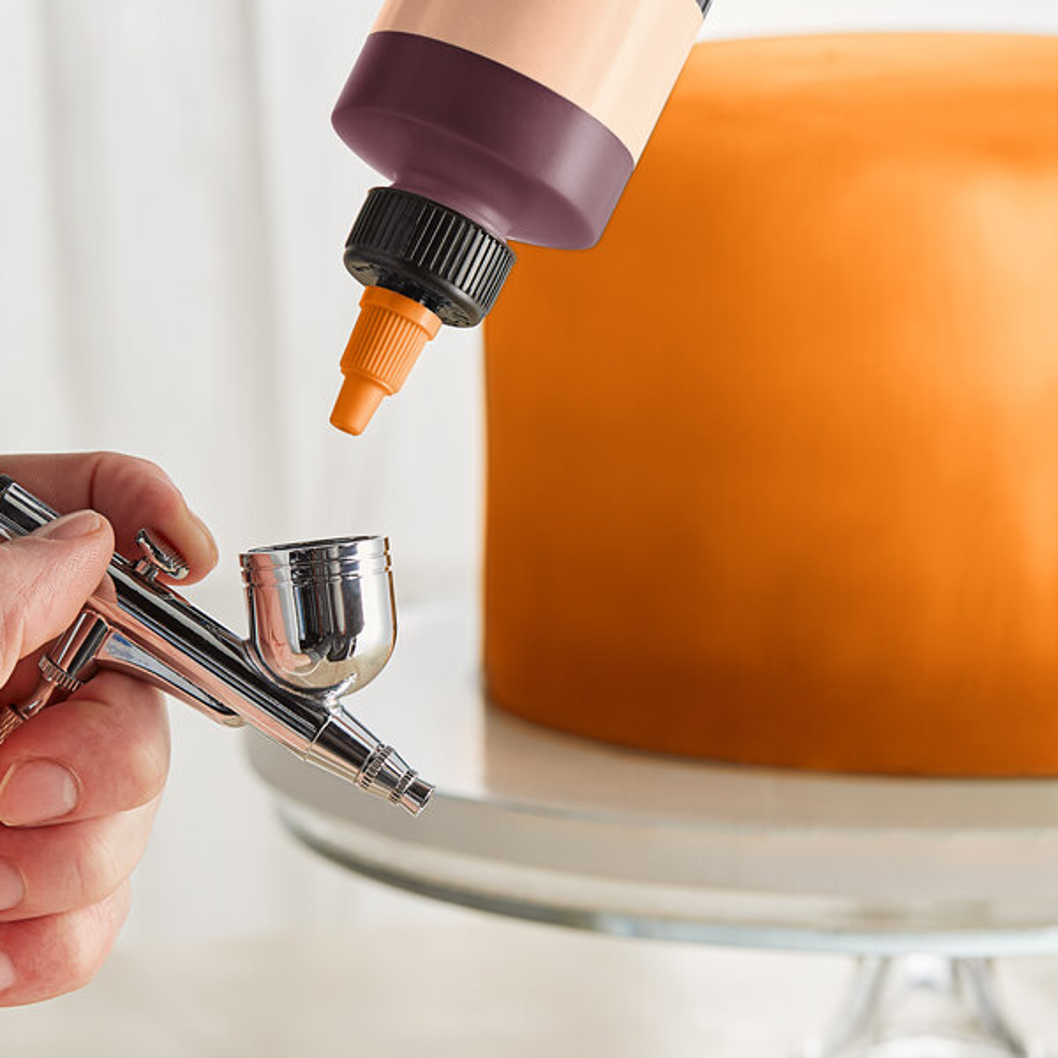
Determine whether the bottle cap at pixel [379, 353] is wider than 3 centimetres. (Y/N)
N.
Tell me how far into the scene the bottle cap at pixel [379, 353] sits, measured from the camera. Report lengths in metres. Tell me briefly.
Measured from the camera, the bottle cap at pixel [379, 353] is 0.399 metres away.
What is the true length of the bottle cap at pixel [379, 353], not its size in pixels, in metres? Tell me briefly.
Physically, the bottle cap at pixel [379, 353] is about 0.026 metres in length.
